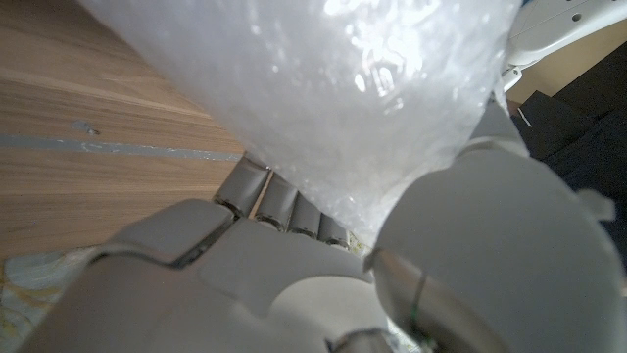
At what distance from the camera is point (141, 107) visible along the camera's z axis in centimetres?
25.4

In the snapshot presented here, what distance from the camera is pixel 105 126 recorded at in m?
0.251

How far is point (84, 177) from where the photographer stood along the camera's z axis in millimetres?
292

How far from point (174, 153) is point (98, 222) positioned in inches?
7.51

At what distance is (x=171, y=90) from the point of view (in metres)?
0.254

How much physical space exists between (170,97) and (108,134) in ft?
0.283

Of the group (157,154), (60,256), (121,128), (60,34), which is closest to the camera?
(60,34)

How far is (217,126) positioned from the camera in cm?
32.6

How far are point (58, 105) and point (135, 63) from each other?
0.085 m

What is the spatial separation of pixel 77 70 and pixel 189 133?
122 mm

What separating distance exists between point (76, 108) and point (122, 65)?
0.068 m

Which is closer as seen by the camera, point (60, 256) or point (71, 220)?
point (71, 220)

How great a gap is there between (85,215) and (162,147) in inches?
6.91

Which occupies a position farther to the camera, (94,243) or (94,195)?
(94,243)

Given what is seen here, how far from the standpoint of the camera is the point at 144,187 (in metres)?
0.357

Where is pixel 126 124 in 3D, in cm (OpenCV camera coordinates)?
(-22.9, -6.7, 26.1)

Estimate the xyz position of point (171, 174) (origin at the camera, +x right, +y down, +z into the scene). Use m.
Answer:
(-0.241, -0.016, 0.360)

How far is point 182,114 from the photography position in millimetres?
285

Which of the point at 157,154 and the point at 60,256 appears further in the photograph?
the point at 60,256

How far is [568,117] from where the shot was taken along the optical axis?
1041mm

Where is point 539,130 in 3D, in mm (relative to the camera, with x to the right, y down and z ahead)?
(1096, -244, 1074)

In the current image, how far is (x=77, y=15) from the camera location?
0.573ft

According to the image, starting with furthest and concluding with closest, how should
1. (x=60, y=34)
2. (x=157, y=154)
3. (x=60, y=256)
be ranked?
(x=60, y=256) > (x=157, y=154) > (x=60, y=34)
